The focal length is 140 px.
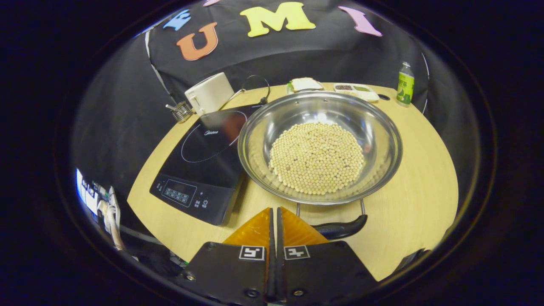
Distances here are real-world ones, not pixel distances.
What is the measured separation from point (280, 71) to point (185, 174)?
2.334 feet

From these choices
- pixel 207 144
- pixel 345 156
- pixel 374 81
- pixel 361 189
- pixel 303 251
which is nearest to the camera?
pixel 303 251

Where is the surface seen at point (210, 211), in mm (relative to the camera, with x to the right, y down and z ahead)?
(-94, 95, 175)

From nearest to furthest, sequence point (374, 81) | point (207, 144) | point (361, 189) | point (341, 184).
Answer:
point (361, 189), point (341, 184), point (207, 144), point (374, 81)

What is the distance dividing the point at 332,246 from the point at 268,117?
11.12 inches

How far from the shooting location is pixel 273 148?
0.890 feet

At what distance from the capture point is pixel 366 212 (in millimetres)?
161

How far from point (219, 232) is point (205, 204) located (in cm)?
7.1

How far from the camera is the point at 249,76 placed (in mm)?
657

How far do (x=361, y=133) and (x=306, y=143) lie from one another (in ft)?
0.401

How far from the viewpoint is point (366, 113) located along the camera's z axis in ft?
0.744

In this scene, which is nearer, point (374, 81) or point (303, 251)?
point (303, 251)

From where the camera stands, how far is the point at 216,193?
0.196m

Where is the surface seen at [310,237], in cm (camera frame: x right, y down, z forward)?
(2.9, 7.1, 8.4)

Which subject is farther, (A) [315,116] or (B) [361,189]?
(A) [315,116]

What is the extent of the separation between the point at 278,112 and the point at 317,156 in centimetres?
14.1

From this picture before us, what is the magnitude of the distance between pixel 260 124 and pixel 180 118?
519 mm

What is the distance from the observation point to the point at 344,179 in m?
0.198

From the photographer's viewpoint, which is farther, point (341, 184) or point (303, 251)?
point (341, 184)

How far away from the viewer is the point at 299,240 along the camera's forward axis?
0.081 meters

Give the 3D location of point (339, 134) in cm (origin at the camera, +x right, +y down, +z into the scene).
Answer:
(13.8, -5.0, 25.6)

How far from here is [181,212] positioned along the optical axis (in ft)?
0.764

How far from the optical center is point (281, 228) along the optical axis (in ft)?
0.326
